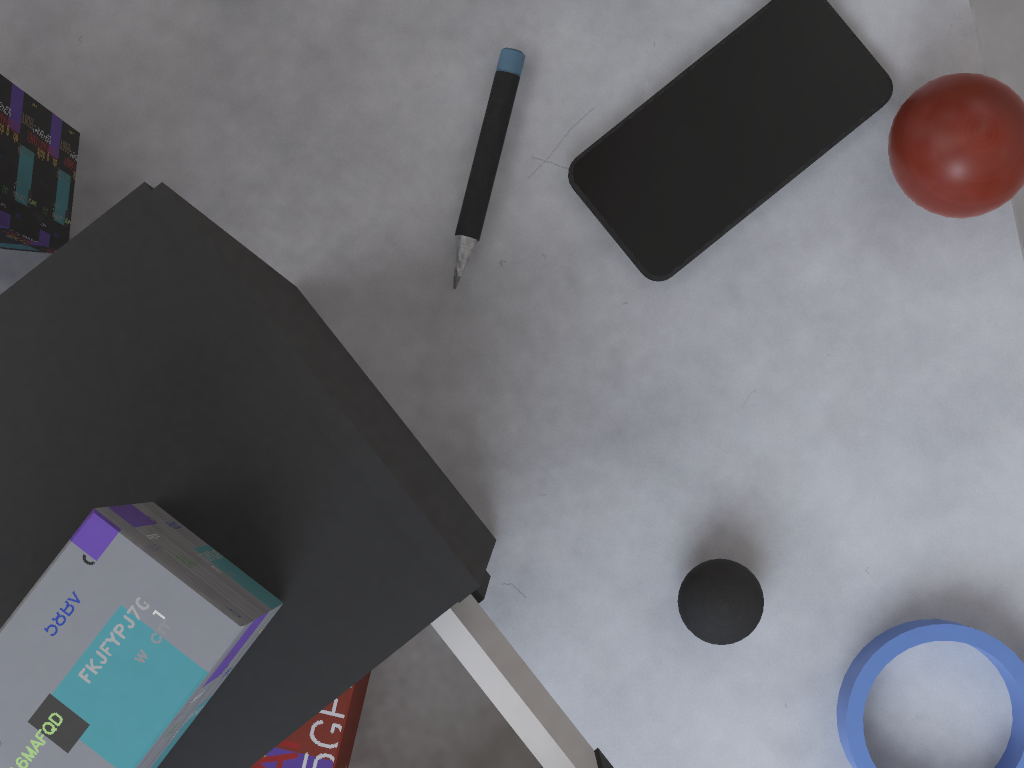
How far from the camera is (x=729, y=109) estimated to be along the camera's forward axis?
2.572 ft

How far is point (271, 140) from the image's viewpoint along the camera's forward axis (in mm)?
793

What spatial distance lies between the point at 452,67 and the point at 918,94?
22.1 cm

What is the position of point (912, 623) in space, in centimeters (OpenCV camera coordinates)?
(18.9, 11.3, 77.2)

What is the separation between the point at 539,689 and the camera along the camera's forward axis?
603mm

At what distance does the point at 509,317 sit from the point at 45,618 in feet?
1.305

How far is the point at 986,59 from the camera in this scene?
5.457 ft

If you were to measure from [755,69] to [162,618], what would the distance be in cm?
47.0

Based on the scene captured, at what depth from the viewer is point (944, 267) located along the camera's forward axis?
78.8cm

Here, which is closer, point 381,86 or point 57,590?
point 57,590

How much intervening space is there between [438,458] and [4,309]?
320mm

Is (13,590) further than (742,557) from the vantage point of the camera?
No

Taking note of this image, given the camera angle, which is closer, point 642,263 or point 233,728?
point 233,728

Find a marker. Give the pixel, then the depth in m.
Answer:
[487, 157], 0.780 m

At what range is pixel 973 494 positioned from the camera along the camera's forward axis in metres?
0.782

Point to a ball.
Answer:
(959, 145)

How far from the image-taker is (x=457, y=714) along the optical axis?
626 millimetres

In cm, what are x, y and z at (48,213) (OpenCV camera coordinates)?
(-21.4, -7.9, 75.4)

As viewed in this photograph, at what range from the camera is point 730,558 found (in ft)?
2.565
